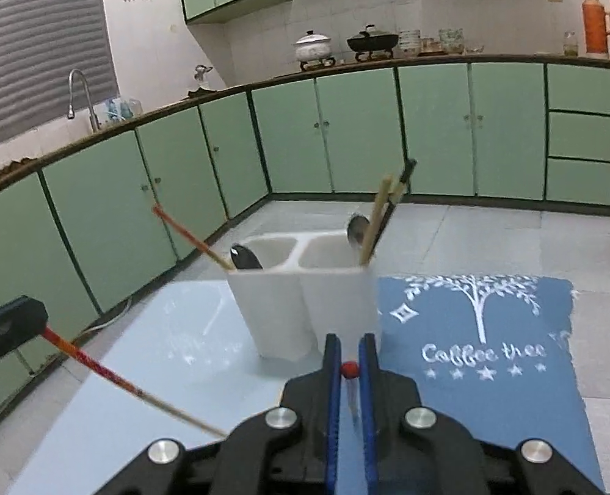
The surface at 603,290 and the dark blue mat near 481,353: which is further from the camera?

the surface at 603,290

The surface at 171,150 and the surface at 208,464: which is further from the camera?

the surface at 171,150

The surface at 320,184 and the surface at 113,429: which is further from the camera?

the surface at 320,184

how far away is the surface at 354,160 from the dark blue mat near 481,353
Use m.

1.81m

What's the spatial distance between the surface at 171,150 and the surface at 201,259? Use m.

0.58m

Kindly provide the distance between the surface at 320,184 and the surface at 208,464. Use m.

2.23m

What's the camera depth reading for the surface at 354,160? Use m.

2.05m

